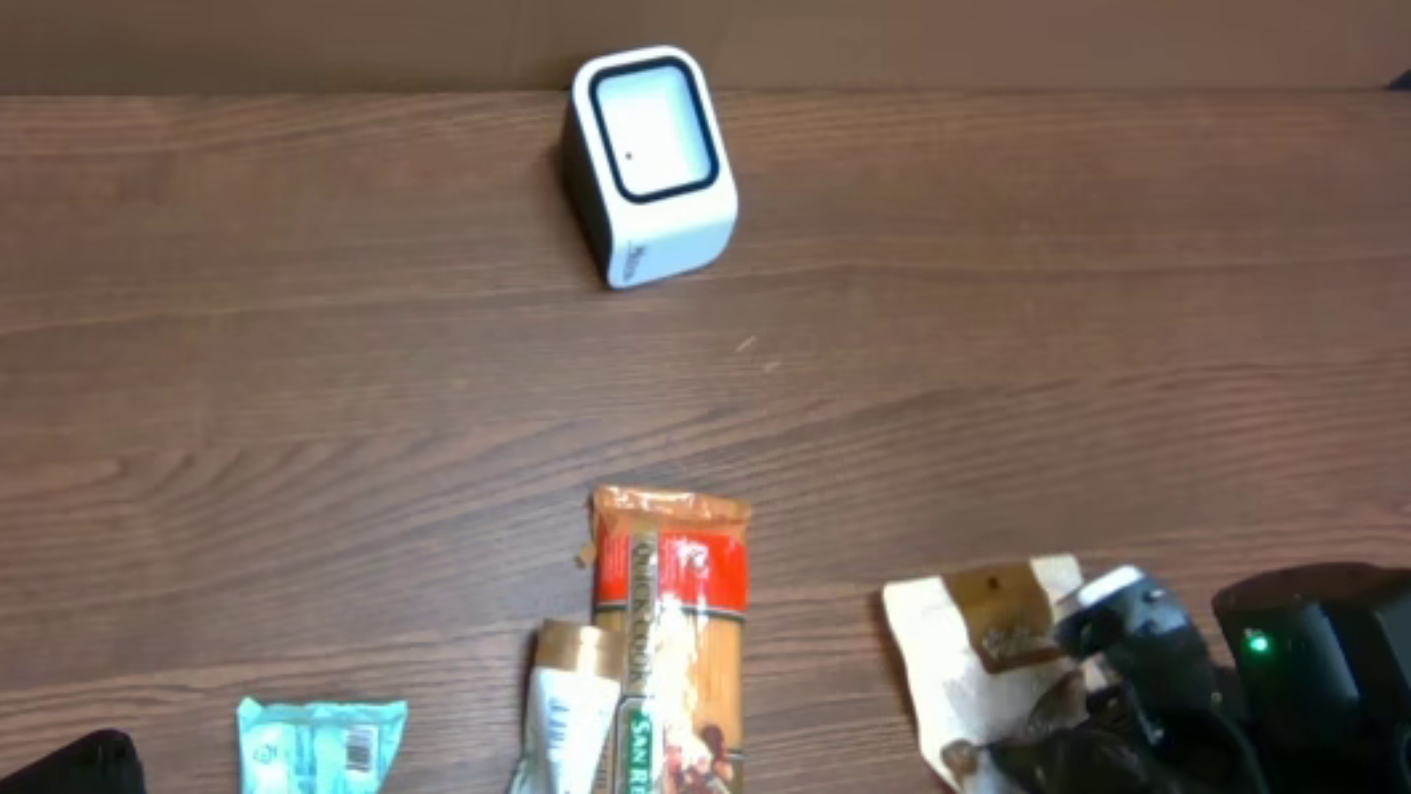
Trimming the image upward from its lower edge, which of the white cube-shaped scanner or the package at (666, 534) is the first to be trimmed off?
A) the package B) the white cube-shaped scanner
A

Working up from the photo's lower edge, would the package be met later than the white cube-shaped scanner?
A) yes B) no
B

